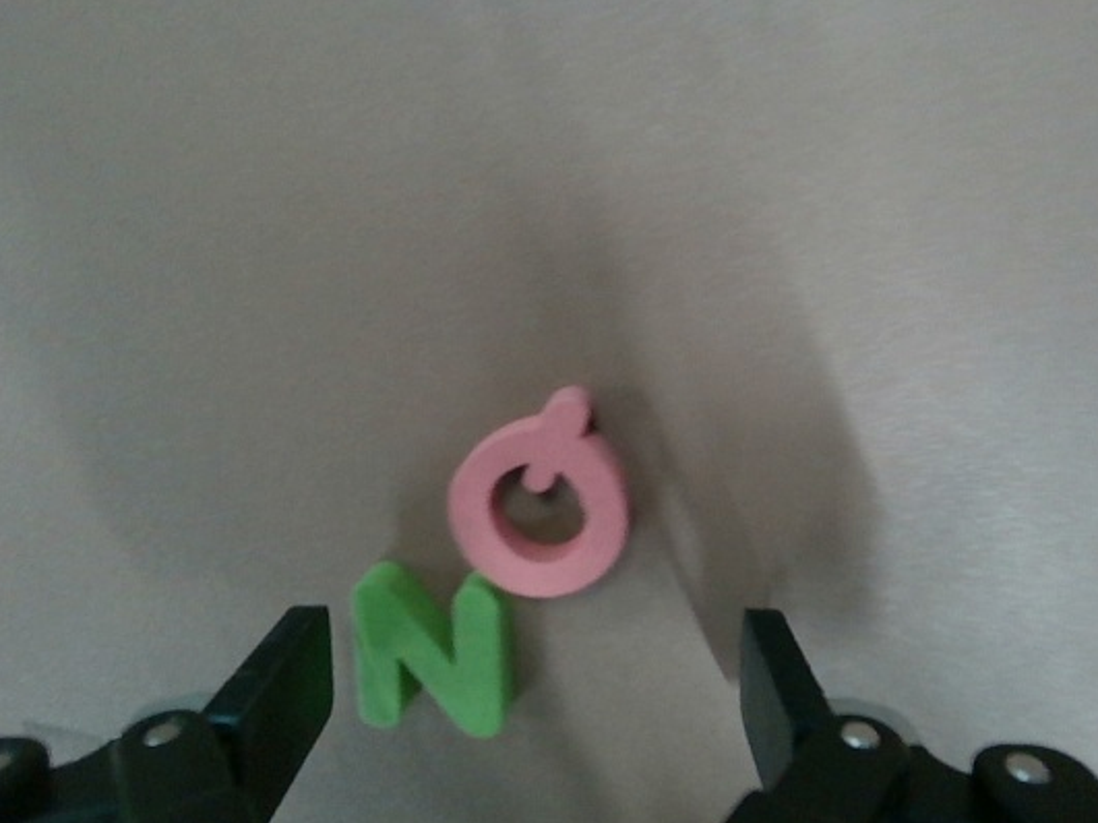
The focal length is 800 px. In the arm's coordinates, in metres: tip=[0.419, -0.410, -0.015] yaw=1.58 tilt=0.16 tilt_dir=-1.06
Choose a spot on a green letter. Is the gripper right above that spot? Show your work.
Green letter: pixel (431, 644)
Going straight down, the gripper lands at: (535, 663)
Error right in the picture ≈ -0.017 m
Error up in the picture ≈ 0.010 m
Picture right, in the arm's axes = (cos(yaw), sin(yaw)) = (cos(1.58), sin(1.58)) = (-0.009, 1.000)
Picture up, in the arm's axes = (-sin(yaw), cos(yaw)) = (-1.000, -0.009)
Move = error right * picture right + error up * picture up = -0.017 * (-0.009, 1.000) + 0.010 * (-1.000, -0.009) = (-0.010, -0.017) m
Target = tip + move = (0.419, -0.410) + (-0.010, -0.017) = (0.409, -0.427) m
Length of the move = sqrt((-0.010)^2 + (-0.017)^2) = 0.01972 m
Lined up (within 0.02 m)? 0.01972 < 0.02, so yes
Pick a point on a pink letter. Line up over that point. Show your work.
Pink letter: pixel (538, 507)
Going straight down, the gripper lands at: (535, 663)
Error right in the picture ≈ 0.003 m
Error up in the picture ≈ 0.036 m
Picture right, in the arm's axes = (cos(yaw), sin(yaw)) = (cos(1.58), sin(1.58)) = (-0.009, 1.000)
Picture up, in the arm's axes = (-sin(yaw), cos(yaw)) = (-1.000, -0.009)
Move = error right * picture right + error up * picture up = 0.003 * (-0.009, 1.000) + 0.036 * (-1.000, -0.009) = (-0.036, 0.003) m
Target = tip + move = (0.419, -0.410) + (-0.036, 0.003) = (0.383, -0.407) m
Length of the move = sqrt((-0.036)^2 + 0.003^2) = 0.036 m
Lined up before the move (within 0.02 m)? 0.036 >= 0.02, so no
